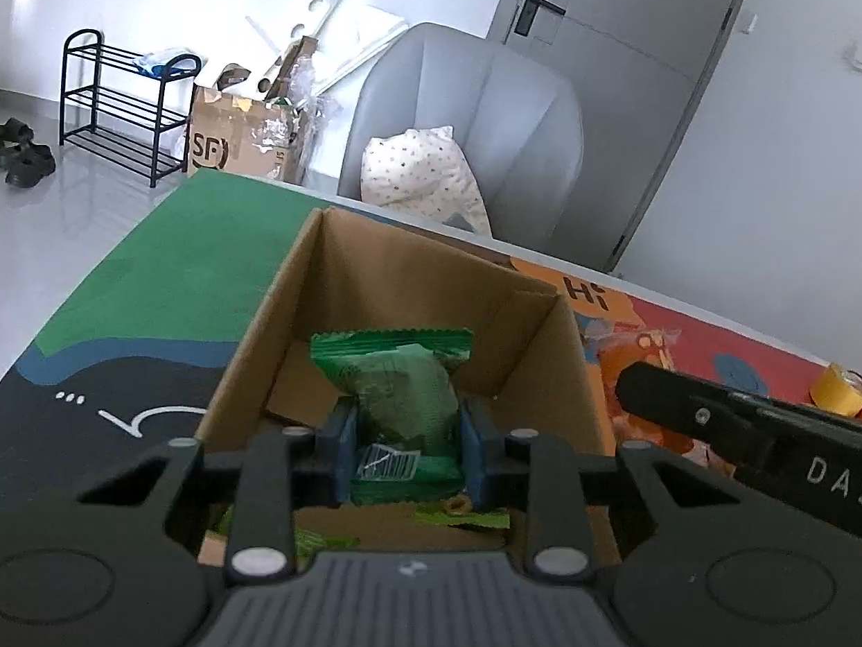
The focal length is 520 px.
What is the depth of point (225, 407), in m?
0.167
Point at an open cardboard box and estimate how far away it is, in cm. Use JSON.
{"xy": [416, 268], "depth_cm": 30.0}
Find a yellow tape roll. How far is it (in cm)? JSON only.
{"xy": [839, 390], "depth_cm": 48.1}
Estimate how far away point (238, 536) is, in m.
0.065
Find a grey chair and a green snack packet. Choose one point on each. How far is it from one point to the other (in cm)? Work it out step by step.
Grey chair: pixel (464, 116), depth ≈ 104.2 cm
Green snack packet: pixel (402, 386), depth ≈ 13.9 cm
Difference in the image plane ≈ 40.6 cm
Depth difference = 104.2 − 13.9 = 90.3 cm
Distance = √(difference in the image plane² + depth difference²) = √(40.6² + 90.3²) = 99.0 cm
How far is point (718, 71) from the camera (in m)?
1.612
